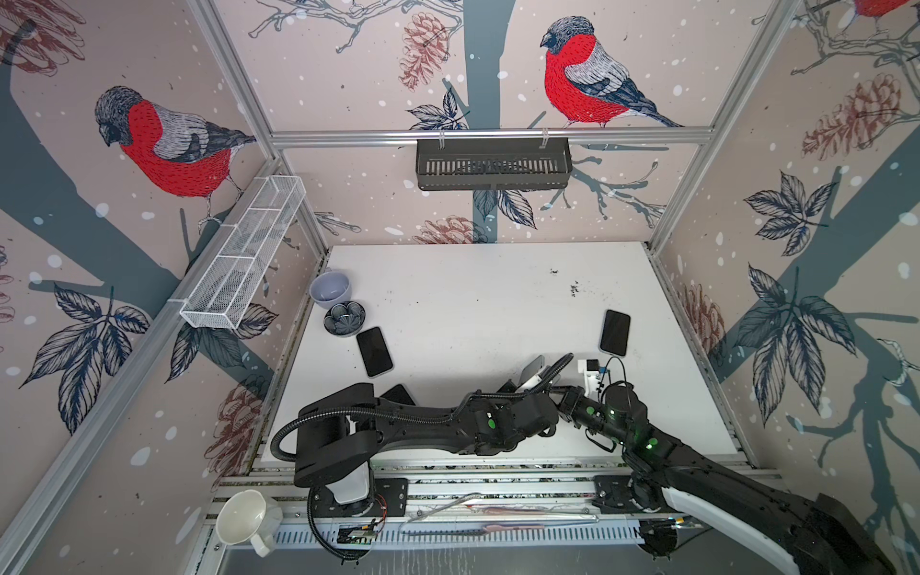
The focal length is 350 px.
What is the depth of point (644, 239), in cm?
128.1
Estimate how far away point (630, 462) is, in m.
0.634
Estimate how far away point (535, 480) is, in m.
0.781
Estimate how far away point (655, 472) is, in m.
0.618
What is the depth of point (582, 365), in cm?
79.2
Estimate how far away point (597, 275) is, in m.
1.170
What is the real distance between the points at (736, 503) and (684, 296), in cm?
73.6
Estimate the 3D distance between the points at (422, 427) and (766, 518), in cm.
48.3
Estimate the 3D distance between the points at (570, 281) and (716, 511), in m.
0.697
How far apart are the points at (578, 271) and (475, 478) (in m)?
0.713
